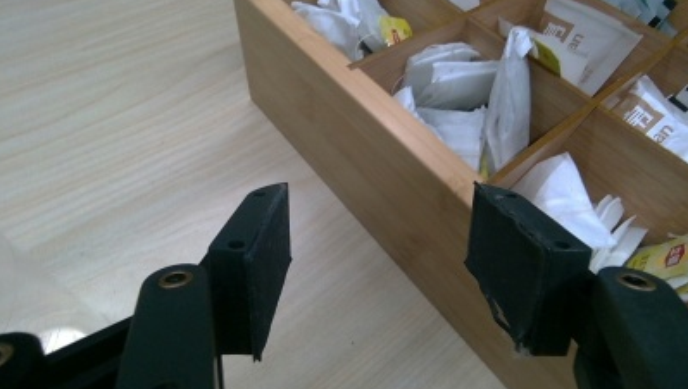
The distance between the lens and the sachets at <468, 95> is 7 in.
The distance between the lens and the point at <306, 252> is 7 in.
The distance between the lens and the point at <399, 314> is 7 in.
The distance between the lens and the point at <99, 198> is 8 in.
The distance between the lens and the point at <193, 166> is 8 in.
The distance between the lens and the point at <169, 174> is 8 in.
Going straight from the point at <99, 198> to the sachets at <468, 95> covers 7 in.
